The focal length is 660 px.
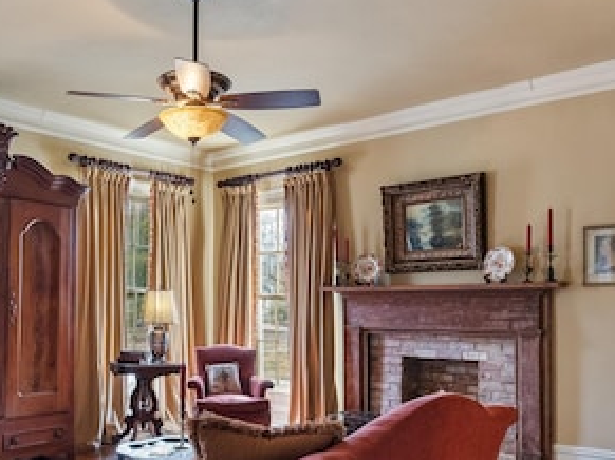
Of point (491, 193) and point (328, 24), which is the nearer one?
point (328, 24)

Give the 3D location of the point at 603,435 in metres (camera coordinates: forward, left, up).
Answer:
(5.06, -2.13, -1.52)

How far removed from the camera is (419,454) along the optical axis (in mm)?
2669

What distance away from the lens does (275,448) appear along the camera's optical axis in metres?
2.29

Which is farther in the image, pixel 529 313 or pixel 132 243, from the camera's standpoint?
pixel 132 243

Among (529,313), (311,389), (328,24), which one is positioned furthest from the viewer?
(311,389)

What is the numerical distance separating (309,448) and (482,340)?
140 inches

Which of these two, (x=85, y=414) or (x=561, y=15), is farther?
(x=85, y=414)

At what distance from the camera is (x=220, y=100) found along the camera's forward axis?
349 cm

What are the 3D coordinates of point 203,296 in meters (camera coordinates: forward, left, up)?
(7.25, 1.17, -0.75)

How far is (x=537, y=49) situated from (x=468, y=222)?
1.49 metres

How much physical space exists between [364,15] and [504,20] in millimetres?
860

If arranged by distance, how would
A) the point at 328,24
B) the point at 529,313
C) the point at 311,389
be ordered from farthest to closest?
the point at 311,389, the point at 529,313, the point at 328,24

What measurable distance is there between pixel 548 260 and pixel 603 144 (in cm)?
93

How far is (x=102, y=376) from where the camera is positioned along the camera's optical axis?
19.5 ft

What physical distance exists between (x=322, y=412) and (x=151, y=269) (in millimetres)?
2216

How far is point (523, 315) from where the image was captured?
211 inches

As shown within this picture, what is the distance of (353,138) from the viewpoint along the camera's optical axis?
6.47 m

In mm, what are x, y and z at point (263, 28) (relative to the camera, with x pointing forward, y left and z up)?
(4231, 295, 1255)

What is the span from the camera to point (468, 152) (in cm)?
586

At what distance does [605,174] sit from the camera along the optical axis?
524cm

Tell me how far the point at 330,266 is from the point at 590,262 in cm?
222

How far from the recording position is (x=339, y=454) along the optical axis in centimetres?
225
